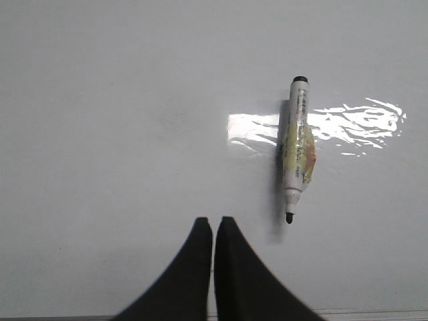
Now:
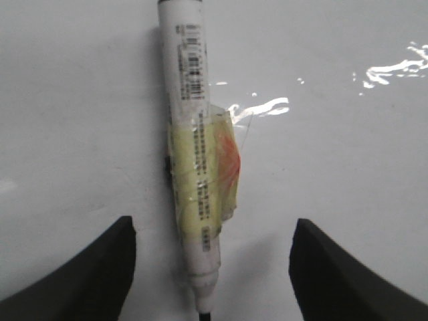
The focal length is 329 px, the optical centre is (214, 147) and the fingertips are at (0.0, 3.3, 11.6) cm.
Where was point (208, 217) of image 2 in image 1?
[300, 162]
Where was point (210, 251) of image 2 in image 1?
[299, 178]
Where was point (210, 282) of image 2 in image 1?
[296, 195]
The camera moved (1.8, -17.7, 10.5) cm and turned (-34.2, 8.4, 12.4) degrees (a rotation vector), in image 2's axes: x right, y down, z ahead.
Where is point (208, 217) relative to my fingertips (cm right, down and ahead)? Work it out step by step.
In image 1: (300, 162)
Lens distortion: small
Without the rotation = (300, 162) rotated by (34.2, -8.4, -12.4) degrees = (237, -69)
Parallax in y = -69 - 217 = -286 px
Pixels from centre = -69 - 147 = -216 px
Depth = (focal length * move down - pixels from centre * move ahead) / parallax = (329 * (-17.7) - (-216) * 10.5) / (-286) = (-5823.3 - (-2268)) / (-286) = -3555.3 / (-286) = 12.4 cm
Right of the camera = (x - centre x) * depth / focal length = (208 - 214) * 12.4 / 329 = -0.2 cm
Down from the camera = (y - centre y) * depth / focal length = (217 - 147) * 12.4 / 329 = 2.6 cm
Offset = (right, down, depth) - fingertips = (-0.2, 2.6, 12.4) - (0.0, 3.3, 11.6) = (-0.2, -0.7, 0.8) cm
Between the fingers? maybe
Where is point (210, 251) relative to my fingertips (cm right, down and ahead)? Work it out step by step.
In image 1: (299, 178)
Lens distortion: small
Without the rotation = (299, 178) rotated by (34.2, -8.4, -12.4) degrees = (238, -48)
Parallax in y = -48 - 251 = -299 px
Pixels from centre = -48 - 147 = -195 px
Depth = (focal length * move down - pixels from centre * move ahead) / parallax = (329 * (-17.7) - (-195) * 10.5) / (-299) = (-5823.3 - (-2047.5)) / (-299) = -3775.8 / (-299) = 12.6 cm
Right of the camera = (x - centre x) * depth / focal length = (210 - 214) * 12.6 / 329 = -0.2 cm
Down from the camera = (y - centre y) * depth / focal length = (251 - 147) * 12.6 / 329 = 4.0 cm
Offset = (right, down, depth) - fingertips = (-0.2, 4.0, 12.6) - (0.0, 3.3, 11.6) = (-0.2, 0.7, 1.0) cm
Between the fingers? maybe
